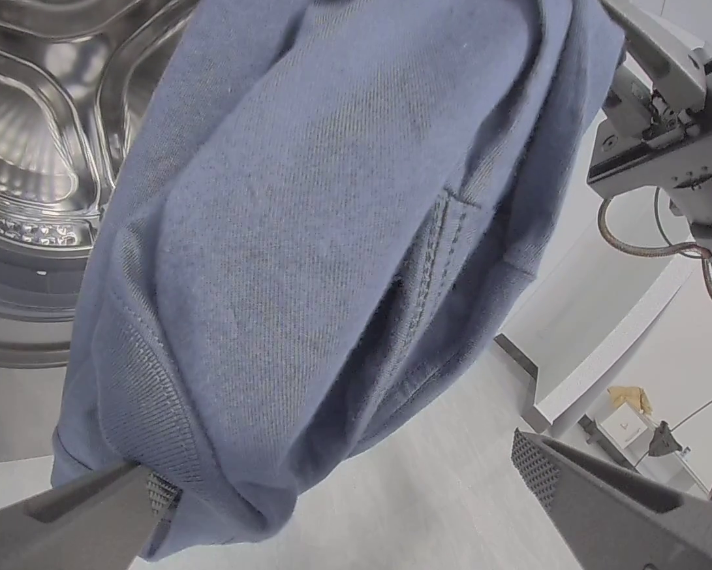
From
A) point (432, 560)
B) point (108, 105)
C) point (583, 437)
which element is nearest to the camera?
point (108, 105)

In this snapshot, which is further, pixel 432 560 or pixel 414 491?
pixel 414 491

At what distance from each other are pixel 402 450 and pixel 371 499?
23.0 cm

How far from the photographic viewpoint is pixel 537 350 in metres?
2.331

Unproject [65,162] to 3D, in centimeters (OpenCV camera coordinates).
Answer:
(-43.3, -17.9, 38.6)

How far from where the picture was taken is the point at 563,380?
155.4cm

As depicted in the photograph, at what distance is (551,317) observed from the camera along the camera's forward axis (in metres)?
2.279

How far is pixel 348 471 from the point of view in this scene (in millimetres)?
726

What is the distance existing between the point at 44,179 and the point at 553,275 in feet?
8.659

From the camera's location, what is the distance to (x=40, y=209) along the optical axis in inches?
15.16

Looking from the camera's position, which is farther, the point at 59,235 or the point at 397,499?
the point at 397,499

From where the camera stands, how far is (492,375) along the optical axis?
1873 millimetres

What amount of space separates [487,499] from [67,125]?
1343 mm

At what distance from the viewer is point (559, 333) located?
2.245 metres

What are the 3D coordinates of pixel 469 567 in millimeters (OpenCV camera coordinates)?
(277, 687, 662)

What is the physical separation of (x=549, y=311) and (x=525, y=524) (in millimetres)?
1719

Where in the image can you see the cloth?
(335, 160)

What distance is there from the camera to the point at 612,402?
2.007 metres
